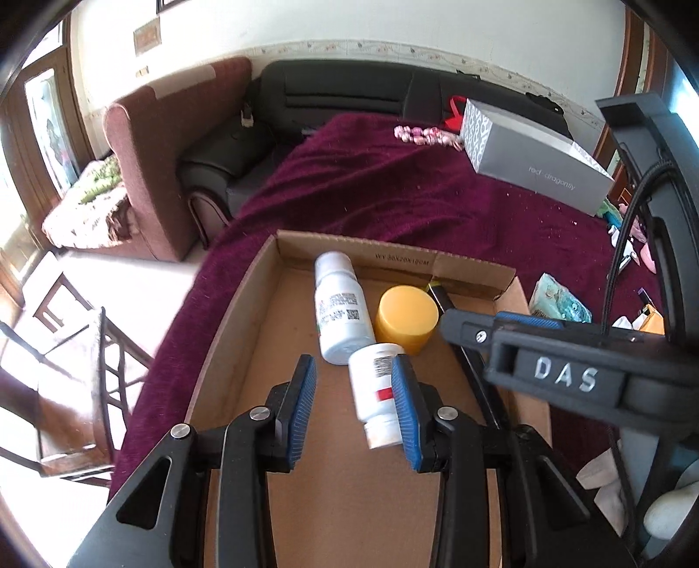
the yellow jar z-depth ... 162 millimetres.
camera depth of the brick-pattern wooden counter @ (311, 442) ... Not in this picture.
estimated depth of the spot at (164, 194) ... 897 millimetres.
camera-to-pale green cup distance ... Pale green cup not visible.
